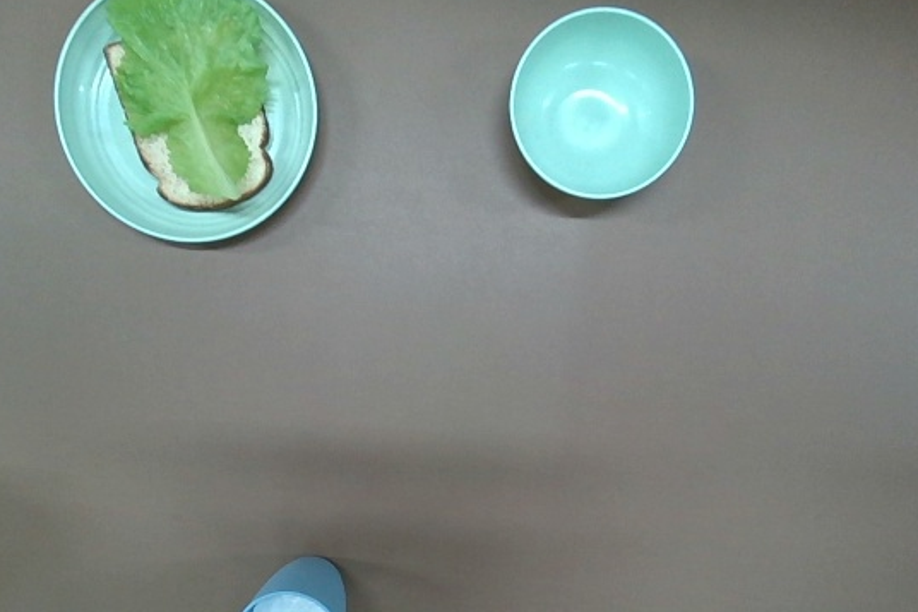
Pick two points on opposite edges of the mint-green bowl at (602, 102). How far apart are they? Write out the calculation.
Real span ~ 13.5 cm
Opposite edges: (509, 103), (694, 103)
Apparent span = 694 - 509 = 185 px
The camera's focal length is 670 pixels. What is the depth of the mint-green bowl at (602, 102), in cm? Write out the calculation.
Depth = focal length * real span / apparent span = 670 * 13.5 / 185 = 48.9 cm
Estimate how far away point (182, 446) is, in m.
0.562
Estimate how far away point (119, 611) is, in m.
0.584
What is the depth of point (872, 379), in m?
0.565
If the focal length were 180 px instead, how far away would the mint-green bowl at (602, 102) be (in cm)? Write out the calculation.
Depth = focal length * real span / apparent span = 180 * 13.5 / 185 = 13.1 cm
